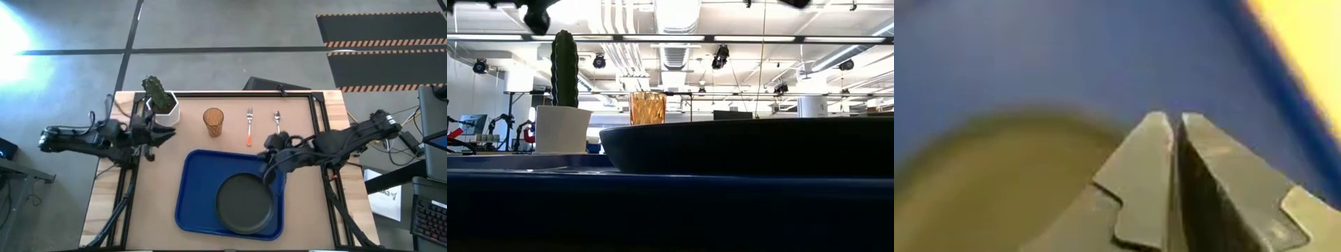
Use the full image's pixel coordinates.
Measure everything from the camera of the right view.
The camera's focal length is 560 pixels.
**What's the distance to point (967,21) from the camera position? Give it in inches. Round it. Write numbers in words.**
Eighteen inches.

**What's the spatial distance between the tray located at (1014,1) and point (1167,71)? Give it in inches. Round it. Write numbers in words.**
Six inches.

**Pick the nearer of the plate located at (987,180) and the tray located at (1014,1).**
The plate.

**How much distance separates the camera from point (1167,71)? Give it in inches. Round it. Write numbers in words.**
Sixteen inches.

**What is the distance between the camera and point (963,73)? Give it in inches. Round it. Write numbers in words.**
Seventeen inches.

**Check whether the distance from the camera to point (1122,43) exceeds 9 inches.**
Yes.

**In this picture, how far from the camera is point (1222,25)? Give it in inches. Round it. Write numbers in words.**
Sixteen inches.

